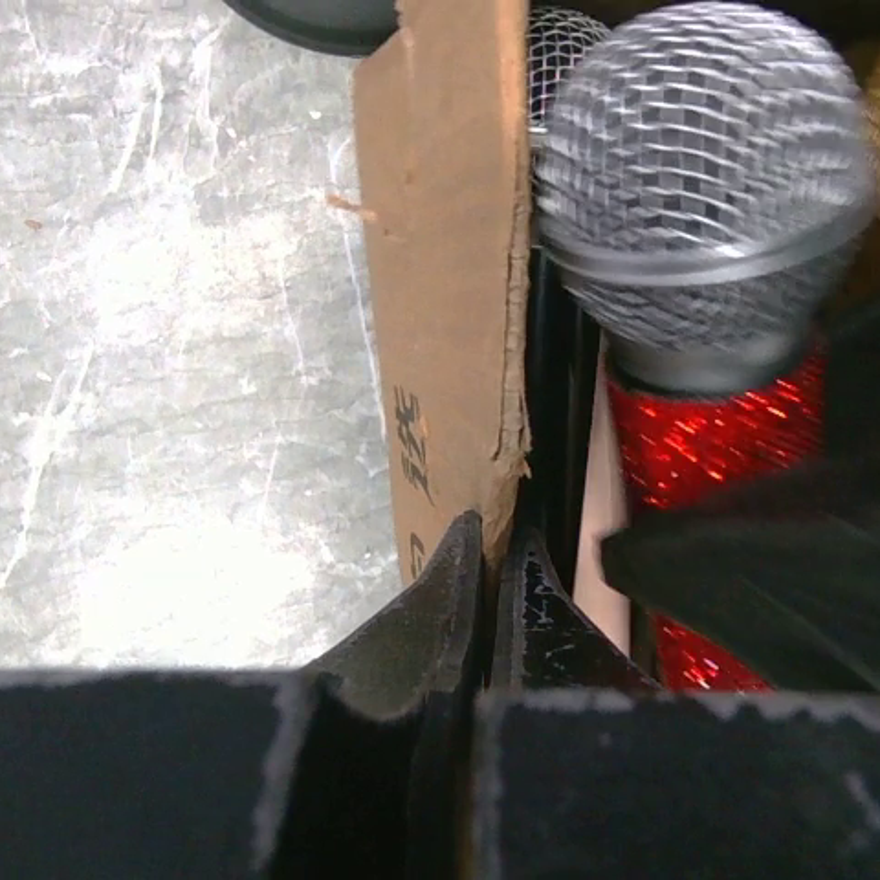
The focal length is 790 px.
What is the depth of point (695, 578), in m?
0.13
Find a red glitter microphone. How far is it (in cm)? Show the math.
Position in the image: (703, 164)
Opposite edges: (571, 291), (875, 188)
Apparent size = sqrt((875 - 571)^2 + (291 - 188)^2) = 321 px
True size ≈ 4.7 cm
Distance = focal length * true size / apparent size = 790 * 4.7 / 321 = 11.6 cm
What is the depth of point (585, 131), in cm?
11.2
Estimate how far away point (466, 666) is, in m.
0.08
